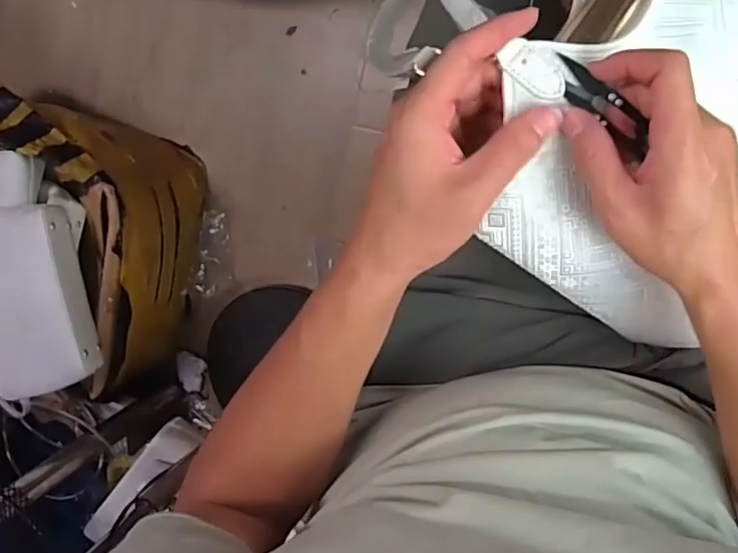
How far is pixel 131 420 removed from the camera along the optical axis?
119.9 centimetres

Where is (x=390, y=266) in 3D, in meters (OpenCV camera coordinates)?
(0.011, -0.006, 0.340)

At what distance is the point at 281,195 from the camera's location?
1.196 m

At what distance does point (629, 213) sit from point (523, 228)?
69 mm

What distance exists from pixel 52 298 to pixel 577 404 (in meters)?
0.845

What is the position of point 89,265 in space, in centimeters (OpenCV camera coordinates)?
(-49.9, -0.2, 103.2)

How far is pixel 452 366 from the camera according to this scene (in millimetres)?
459

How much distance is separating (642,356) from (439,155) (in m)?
0.236

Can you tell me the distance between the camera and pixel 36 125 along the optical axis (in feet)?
3.188

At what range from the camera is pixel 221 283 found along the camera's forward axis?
3.923ft

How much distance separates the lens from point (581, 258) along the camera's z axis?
1.191 feet

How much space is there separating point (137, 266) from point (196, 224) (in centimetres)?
20.9

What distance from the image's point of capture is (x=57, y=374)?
952mm

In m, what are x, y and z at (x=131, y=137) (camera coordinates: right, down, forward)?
(-0.448, -0.240, 1.081)

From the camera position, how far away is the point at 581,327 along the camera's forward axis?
17.63 inches

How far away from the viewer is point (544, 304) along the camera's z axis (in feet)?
1.486
